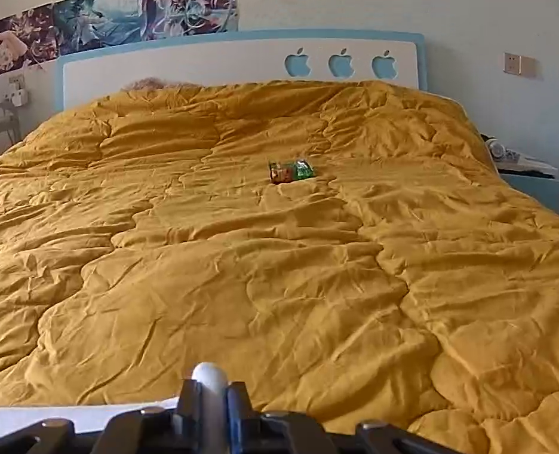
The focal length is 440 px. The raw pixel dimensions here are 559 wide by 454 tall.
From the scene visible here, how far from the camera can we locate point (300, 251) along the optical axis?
514 millimetres

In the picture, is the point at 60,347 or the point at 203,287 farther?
the point at 203,287

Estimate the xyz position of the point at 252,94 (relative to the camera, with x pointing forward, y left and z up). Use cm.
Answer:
(146.4, 8.0, 44.9)

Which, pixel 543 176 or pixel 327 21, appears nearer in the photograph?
pixel 543 176

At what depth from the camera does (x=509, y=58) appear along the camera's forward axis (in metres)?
1.71

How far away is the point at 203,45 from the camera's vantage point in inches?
68.07

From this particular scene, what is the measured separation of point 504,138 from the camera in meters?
1.81

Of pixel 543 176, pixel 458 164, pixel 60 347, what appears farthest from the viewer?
pixel 543 176

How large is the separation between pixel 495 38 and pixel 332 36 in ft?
2.42

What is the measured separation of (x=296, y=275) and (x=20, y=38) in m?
2.04

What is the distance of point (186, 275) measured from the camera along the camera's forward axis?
1.451ft

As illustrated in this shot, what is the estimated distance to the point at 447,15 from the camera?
167.4cm

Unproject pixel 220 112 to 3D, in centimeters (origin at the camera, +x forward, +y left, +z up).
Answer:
(143.8, 18.7, 38.2)

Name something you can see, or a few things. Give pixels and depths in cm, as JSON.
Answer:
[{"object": "headboard", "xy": [239, 63], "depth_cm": 173.7}, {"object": "bed", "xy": [221, 272], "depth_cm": 45.1}]

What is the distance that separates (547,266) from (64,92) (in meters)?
1.93

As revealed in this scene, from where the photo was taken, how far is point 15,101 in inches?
70.70

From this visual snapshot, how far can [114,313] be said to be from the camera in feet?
1.26

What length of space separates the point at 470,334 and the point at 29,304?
0.43 meters
